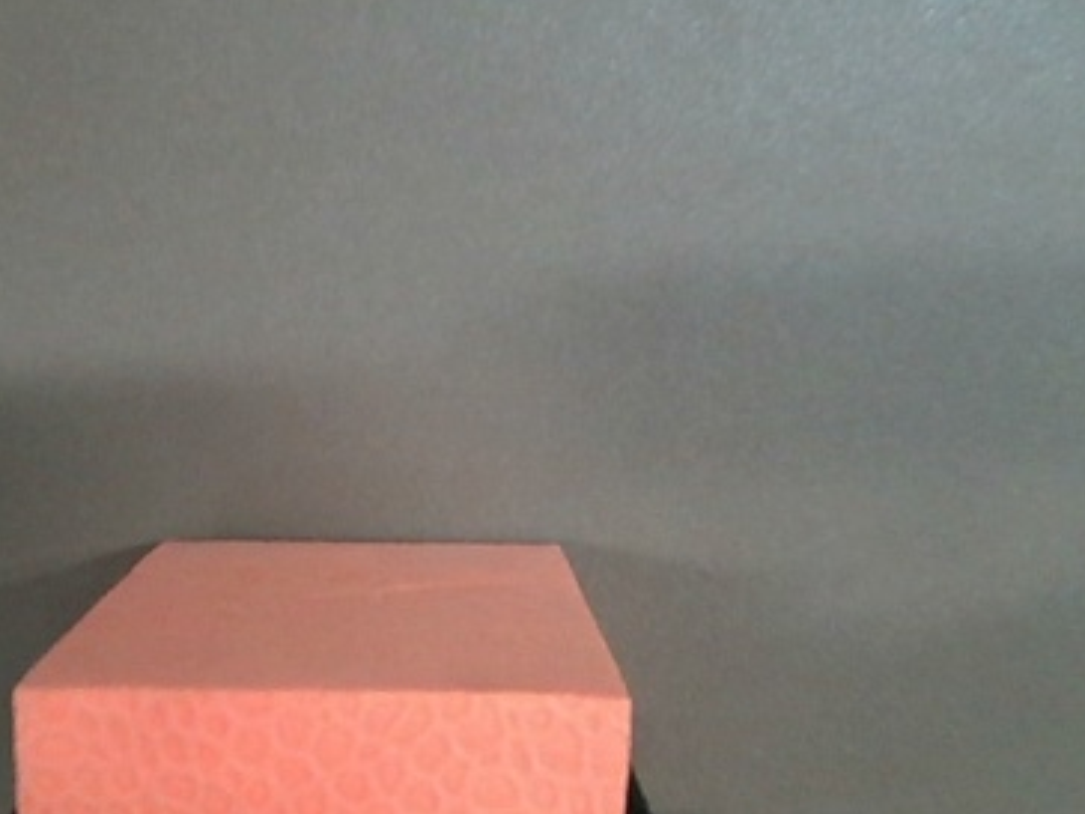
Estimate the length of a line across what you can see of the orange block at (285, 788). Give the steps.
Real size ≈ 5.7 cm
Endpoints: (19, 788), (624, 788)
Size in pixels = 624 - 19 = 605 px
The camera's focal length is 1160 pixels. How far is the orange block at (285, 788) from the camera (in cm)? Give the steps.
Distance = focal length × real size / size in pixels = 1160 × 5.7 / 605 = 10.9 cm
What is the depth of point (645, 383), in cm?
17.3
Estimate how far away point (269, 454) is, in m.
0.173
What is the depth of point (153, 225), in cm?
16.9
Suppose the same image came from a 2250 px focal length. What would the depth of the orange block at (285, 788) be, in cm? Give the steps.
Distance = focal length × real size / size in pixels = 2250 × 5.7 / 605 = 21.2 cm
